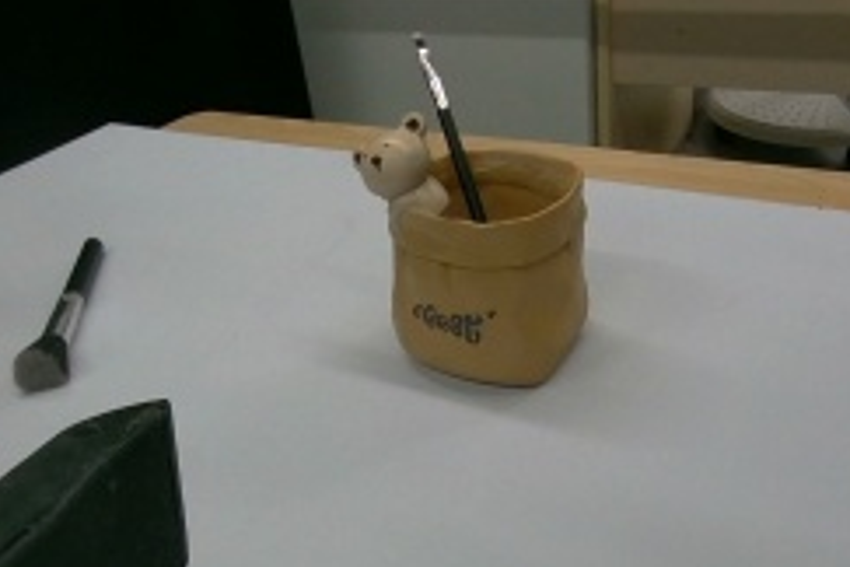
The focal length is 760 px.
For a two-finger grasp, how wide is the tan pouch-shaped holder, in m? 0.073 m
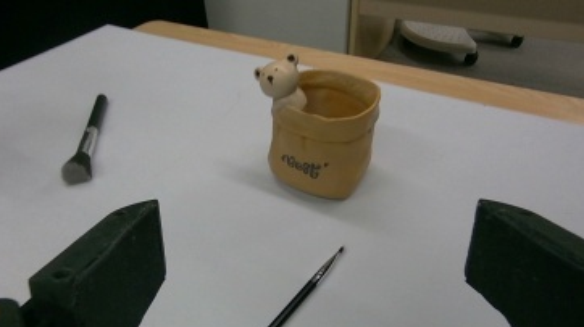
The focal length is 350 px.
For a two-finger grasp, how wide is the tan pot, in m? 0.071 m
